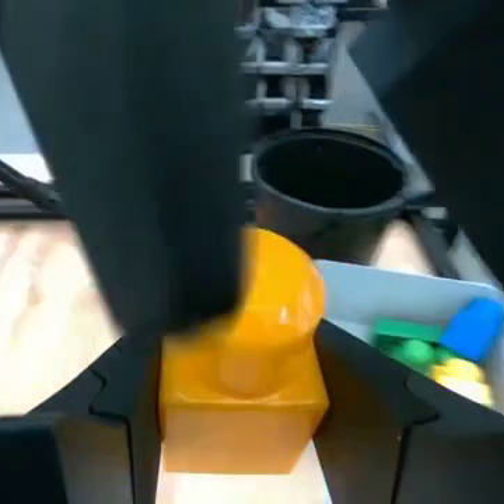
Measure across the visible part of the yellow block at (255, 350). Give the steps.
True size ≈ 3.0 cm
Endpoints: (163, 350), (314, 350)
Size in the image = 314 − 163 = 151 px
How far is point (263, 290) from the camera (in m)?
0.074
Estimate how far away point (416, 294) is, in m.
0.447
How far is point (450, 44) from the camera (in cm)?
7.1
